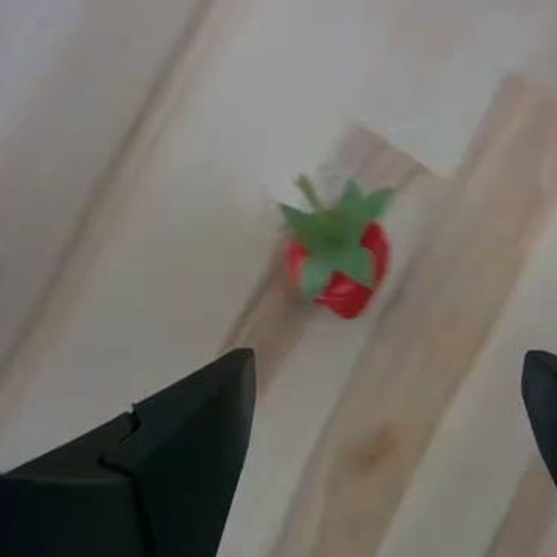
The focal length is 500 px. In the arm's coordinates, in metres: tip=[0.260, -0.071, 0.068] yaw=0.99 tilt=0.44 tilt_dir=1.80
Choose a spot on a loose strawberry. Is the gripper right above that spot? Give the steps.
Loose strawberry: at (338, 256)
Going straight down, the gripper lands at: (316, 332)
Offset right in the picture ≈ -0.001 m
Offset up in the picture ≈ 0.026 m
Picture right, in the arm's axes = (cos(yaw), sin(yaw)) = (cos(0.99), sin(0.99)) = (0.549, 0.836)
Picture up, in the arm's axes = (-sin(yaw), cos(yaw)) = (-0.836, 0.549)
Move = offset right × picture right + offset up × picture up = -0.001 × (0.549, 0.836) + 0.026 × (-0.836, 0.549) = (-0.022, 0.013) m
Goal = tip + move = (0.260, -0.071) + (-0.022, 0.013) = (0.238, -0.058) m
Length of the move = √((-0.022)² + 0.013²) = 0.026 m
Lined up (within 0.02 m)? 0.026 ≥ 0.02, so no
